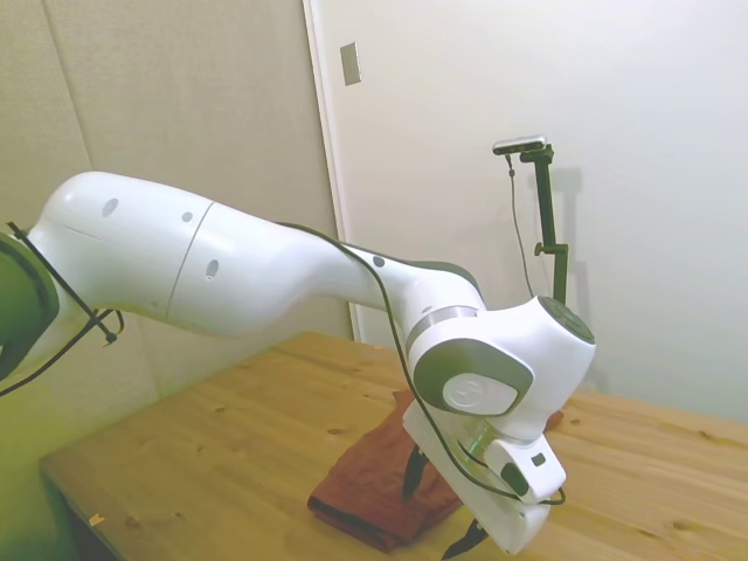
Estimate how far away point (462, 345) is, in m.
0.404
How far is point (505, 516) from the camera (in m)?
0.486
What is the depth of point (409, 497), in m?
0.618
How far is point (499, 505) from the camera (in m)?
0.492
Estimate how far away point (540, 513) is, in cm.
46.5
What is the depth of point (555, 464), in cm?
48.5
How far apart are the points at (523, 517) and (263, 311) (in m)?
0.337
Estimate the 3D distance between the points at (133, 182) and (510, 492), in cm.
45.4
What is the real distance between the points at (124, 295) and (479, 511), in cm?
42.8
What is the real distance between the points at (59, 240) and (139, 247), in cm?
5.4
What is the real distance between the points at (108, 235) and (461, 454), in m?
0.427
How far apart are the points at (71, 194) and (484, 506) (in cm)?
49.4
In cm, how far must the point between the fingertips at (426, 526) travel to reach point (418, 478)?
6.4
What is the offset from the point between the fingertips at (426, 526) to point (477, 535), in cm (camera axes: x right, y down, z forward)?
5.0, -2.9, -7.4
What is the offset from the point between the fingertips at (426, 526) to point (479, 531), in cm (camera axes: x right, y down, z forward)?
5.2, -3.6, -7.7
